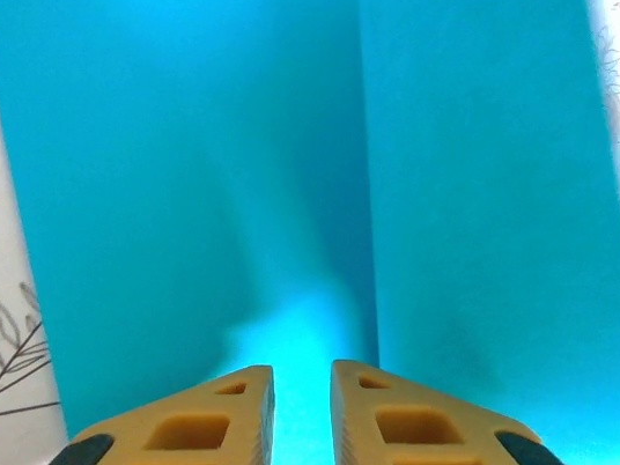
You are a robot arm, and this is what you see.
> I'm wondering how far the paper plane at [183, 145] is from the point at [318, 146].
Approximately 2.6 centimeters.
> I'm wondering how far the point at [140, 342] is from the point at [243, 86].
Approximately 5.3 centimeters.
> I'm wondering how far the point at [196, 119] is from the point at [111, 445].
Approximately 5.5 centimeters.
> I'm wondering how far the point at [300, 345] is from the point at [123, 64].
Approximately 6.7 centimeters.
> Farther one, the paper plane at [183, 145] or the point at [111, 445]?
The paper plane at [183, 145].
